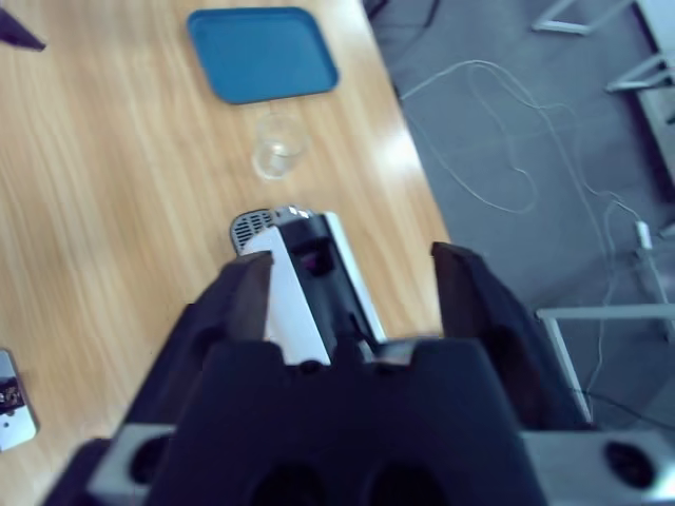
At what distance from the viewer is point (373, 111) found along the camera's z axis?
0.62 metres

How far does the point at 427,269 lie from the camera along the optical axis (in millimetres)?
613

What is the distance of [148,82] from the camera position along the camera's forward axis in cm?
46.5

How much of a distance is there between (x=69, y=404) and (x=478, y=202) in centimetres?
178.0

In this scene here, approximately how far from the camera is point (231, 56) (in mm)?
522

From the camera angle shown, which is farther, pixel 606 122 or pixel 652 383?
pixel 606 122

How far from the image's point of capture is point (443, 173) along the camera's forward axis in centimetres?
164.6

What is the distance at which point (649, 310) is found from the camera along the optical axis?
125.8cm

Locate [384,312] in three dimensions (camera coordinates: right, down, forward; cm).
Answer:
(6.8, 8.0, 56.1)

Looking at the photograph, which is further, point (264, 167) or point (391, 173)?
point (391, 173)

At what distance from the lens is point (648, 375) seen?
82.02 inches

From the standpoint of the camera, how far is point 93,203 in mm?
416

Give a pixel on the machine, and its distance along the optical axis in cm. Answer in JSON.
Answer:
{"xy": [305, 285], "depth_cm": 28.8}

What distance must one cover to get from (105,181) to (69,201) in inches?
2.01

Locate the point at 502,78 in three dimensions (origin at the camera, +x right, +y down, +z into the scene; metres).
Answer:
(0.990, -1.203, 1.970)

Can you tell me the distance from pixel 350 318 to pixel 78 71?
1.713 feet

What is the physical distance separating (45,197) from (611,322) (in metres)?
2.70

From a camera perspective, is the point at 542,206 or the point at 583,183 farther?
the point at 583,183

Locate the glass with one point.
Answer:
[277,147]
